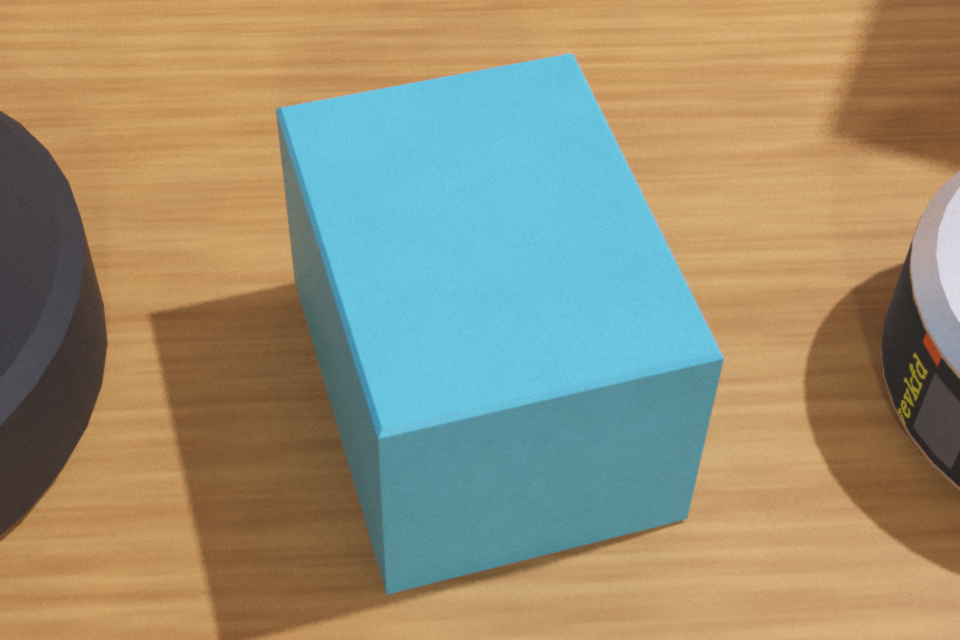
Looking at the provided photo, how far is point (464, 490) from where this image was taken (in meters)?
0.27

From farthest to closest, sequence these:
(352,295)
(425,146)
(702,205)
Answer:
1. (702,205)
2. (425,146)
3. (352,295)

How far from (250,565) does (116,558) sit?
25mm

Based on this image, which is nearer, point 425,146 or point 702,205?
point 425,146

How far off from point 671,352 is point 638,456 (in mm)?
26

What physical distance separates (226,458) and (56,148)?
98 mm

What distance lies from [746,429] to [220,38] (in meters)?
0.17

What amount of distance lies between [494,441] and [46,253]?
0.10 meters

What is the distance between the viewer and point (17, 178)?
0.31 m

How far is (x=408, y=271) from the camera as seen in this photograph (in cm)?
27.6

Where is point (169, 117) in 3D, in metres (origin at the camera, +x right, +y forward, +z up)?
(-0.073, 0.374, 0.048)

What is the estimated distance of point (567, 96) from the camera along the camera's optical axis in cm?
30.5

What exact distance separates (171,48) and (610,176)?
146 millimetres

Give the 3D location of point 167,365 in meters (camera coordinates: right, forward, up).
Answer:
(-0.065, 0.328, -0.009)

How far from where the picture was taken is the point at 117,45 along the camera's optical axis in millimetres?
390

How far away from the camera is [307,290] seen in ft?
1.04

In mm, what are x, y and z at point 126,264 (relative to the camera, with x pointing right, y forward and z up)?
(-77, 345, 12)

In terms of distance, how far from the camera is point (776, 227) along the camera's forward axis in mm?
356

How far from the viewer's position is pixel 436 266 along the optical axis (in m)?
0.28

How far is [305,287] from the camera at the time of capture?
1.052 ft

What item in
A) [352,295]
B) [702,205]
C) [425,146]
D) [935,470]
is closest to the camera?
[352,295]

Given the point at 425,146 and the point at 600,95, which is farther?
the point at 600,95

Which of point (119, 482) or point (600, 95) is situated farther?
point (600, 95)
